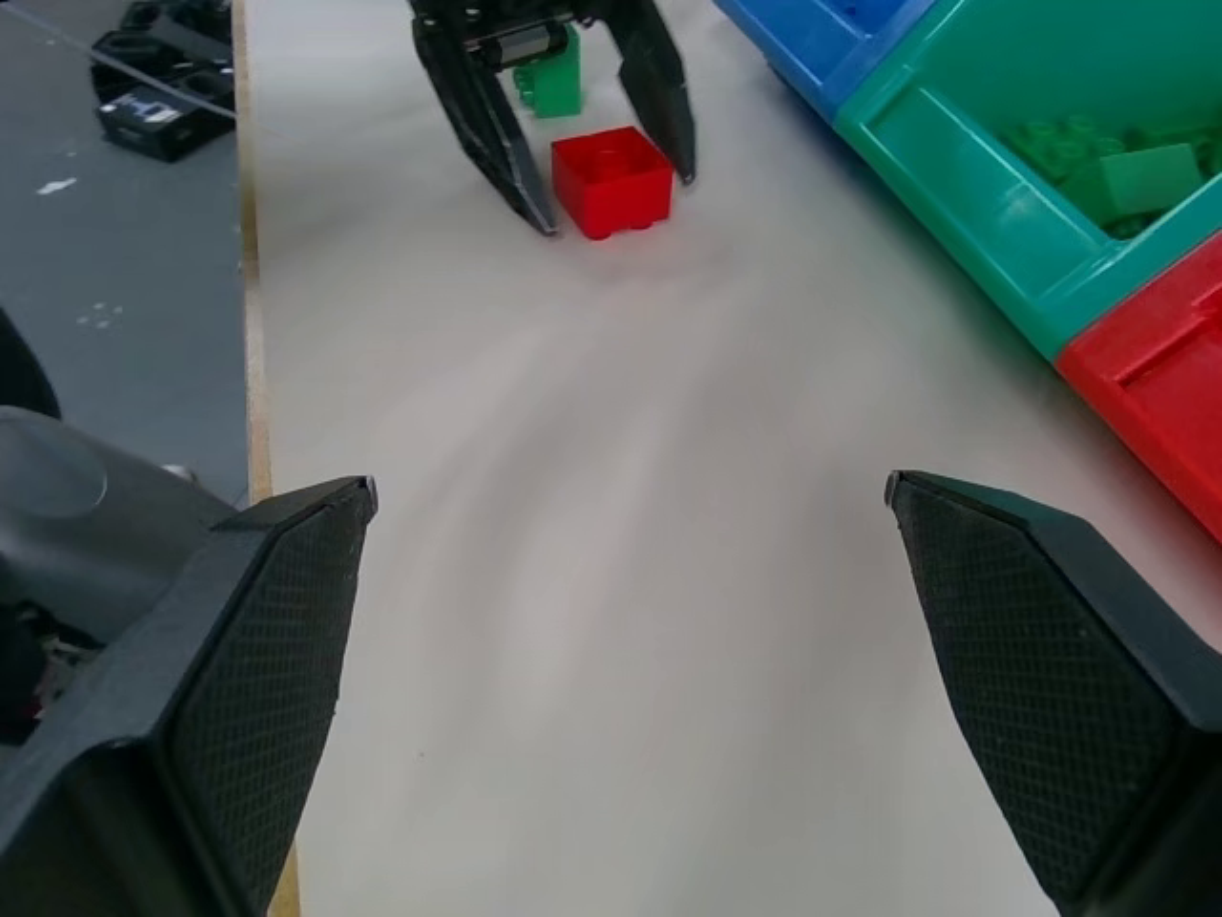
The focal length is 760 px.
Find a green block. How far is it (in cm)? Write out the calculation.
Position in the image: (548, 85)
Edges: (514, 73), (579, 70)
Span in the image = sqrt((579 - 514)^2 + (73 - 70)^2) = 65 px
True span ≈ 2.6 cm
Distance from the camera = focal length * true span / span in the image = 760 * 2.6 / 65 = 30.4 cm
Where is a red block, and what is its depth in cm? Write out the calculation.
Position in the image: (613, 182)
Edges: (603, 133), (623, 230)
Span in the image = sqrt((623 - 603)^2 + (230 - 133)^2) = 99 px
True span ≈ 3.3 cm
Distance from the camera = focal length * true span / span in the image = 760 * 3.3 / 99 = 25.3 cm
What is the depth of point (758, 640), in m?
0.168
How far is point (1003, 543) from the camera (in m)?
0.078
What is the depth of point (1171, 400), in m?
0.166
